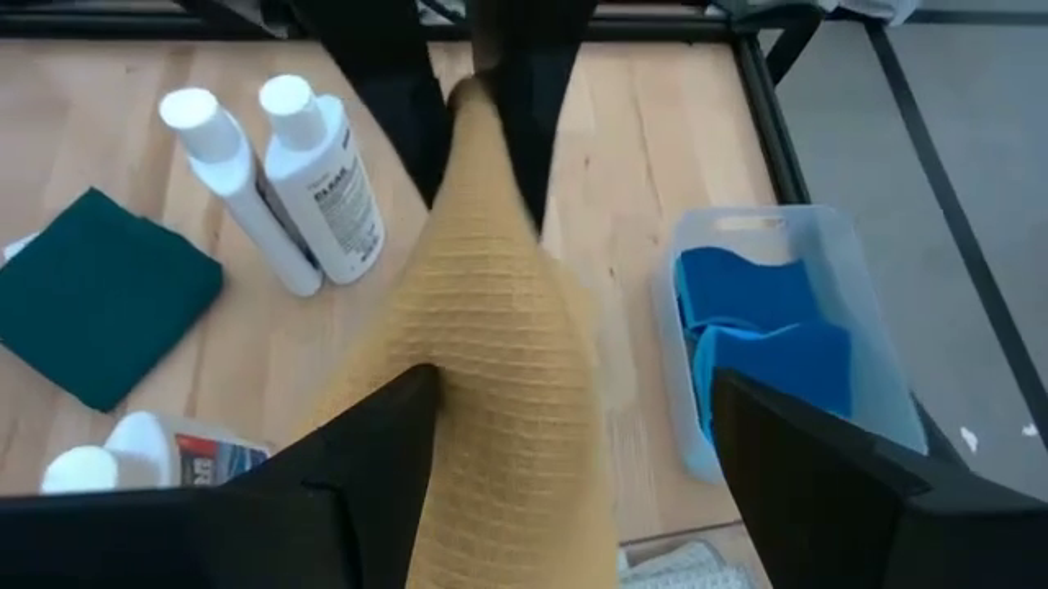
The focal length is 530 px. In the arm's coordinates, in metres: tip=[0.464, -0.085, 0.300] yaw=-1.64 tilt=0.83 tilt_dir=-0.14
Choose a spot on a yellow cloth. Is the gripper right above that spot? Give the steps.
Yellow cloth: at (478, 318)
Going straight down, the gripper lands at: (577, 391)
Gap right in the image ≈ -0.021 m
Gap up in the image ≈ 0.014 m
Image right, in the arm's axes = (cos(yaw), sin(yaw)) = (cos(-1.64), sin(-1.64)) = (-0.069, -0.998)
Image up, in the arm's axes = (-sin(yaw), cos(yaw)) = (0.998, -0.069)
Move = gap right · image right + gap up · image up = -0.021 · (-0.069, -0.998) + 0.014 · (0.998, -0.069) = (0.015, 0.020) m
Goal = tip + move = (0.464, -0.085) + (0.015, 0.020) = (0.479, -0.065) m
Length of the move = √(0.015² + 0.020²) = 0.025 m
Lined up (within 0.02 m)? 0.025 ≥ 0.02, so no
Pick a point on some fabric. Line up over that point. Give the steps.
Fabric: at (110, 285)
Going straight down, the gripper lands at: (577, 391)
Gap right in the image ≈ -0.299 m
Gap up in the image ≈ 0.151 m
Image right, in the arm's axes = (cos(yaw), sin(yaw)) = (cos(-1.64), sin(-1.64)) = (-0.069, -0.998)
Image up, in the arm's axes = (-sin(yaw), cos(yaw)) = (0.998, -0.069)
Move = gap right · image right + gap up · image up = -0.299 · (-0.069, -0.998) + 0.151 · (0.998, -0.069) = (0.171, 0.288) m
Goal = tip + move = (0.464, -0.085) + (0.171, 0.288) = (0.635, 0.203) m
Length of the move = √(0.171² + 0.288²) = 0.335 m
Already lined up (within 0.02 m)? 0.335 ≥ 0.02, so no
